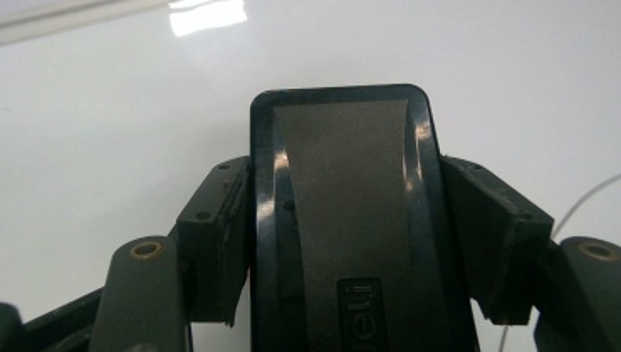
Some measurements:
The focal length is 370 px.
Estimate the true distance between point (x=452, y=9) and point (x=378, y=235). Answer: 186 millimeters
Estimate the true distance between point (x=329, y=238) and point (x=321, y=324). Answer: 17 millimeters
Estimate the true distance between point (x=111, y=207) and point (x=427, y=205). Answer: 113 millimeters
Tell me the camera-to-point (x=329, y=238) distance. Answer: 78 millimeters
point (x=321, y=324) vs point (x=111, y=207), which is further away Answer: point (x=111, y=207)
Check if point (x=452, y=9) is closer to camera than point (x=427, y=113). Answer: no
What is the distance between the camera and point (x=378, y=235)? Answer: 78 millimeters
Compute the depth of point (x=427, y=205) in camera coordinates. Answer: 81 millimeters
